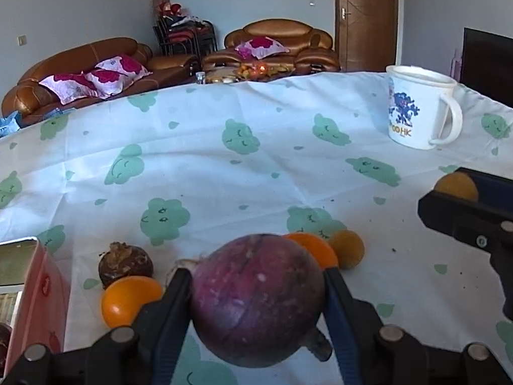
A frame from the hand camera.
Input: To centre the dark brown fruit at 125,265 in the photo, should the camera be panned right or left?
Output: Left.
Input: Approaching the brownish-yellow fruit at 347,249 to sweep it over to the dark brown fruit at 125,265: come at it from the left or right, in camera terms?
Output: Right.
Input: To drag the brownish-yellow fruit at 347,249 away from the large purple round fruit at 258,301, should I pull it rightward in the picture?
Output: Yes.
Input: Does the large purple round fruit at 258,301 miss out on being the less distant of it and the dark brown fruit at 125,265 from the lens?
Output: No.
